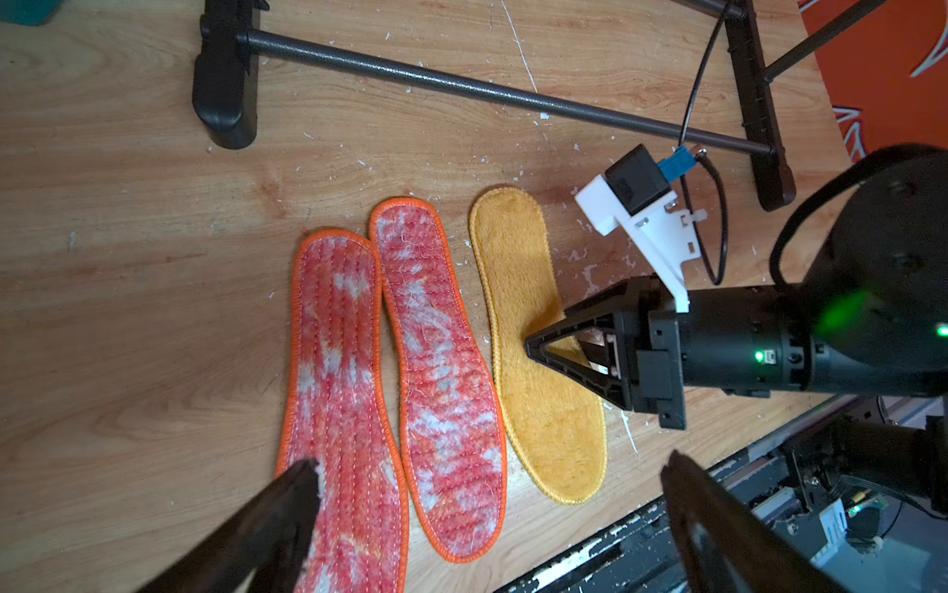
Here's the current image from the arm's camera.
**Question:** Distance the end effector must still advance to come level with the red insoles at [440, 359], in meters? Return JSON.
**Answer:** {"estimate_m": 0.132}

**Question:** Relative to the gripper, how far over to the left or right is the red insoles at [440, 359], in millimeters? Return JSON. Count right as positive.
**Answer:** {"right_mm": -28}

